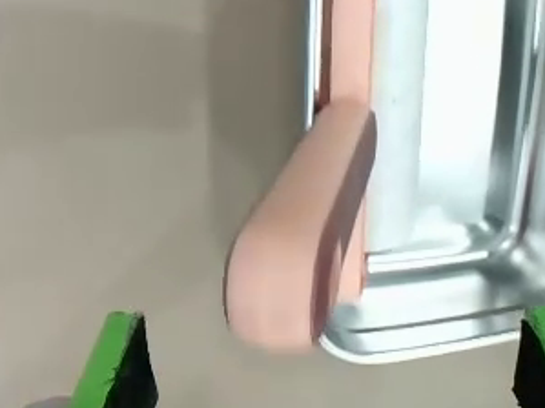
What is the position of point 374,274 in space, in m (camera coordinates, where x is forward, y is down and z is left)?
(0.292, 0.032, -0.045)

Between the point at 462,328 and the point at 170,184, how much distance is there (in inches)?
5.21

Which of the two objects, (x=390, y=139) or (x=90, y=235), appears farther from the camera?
(x=90, y=235)

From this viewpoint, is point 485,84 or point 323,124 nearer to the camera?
point 323,124

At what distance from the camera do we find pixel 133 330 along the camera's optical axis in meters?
0.134

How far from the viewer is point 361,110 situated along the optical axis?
194mm

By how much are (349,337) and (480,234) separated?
0.092 metres

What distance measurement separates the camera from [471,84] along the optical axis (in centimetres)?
27.4

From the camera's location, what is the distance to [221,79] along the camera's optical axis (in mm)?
256

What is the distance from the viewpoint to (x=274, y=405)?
321 millimetres

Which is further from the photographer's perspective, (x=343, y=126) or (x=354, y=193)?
(x=343, y=126)

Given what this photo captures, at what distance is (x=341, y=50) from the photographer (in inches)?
7.78

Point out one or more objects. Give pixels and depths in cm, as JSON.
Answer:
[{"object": "handle", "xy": [310, 243], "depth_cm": 11.2}]

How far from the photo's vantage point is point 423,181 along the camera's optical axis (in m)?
0.289

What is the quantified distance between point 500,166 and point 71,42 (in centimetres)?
19.3

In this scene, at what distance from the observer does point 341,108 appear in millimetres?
191

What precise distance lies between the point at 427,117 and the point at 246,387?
0.153 meters

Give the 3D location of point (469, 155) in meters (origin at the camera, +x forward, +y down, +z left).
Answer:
(0.288, -0.021, -0.088)
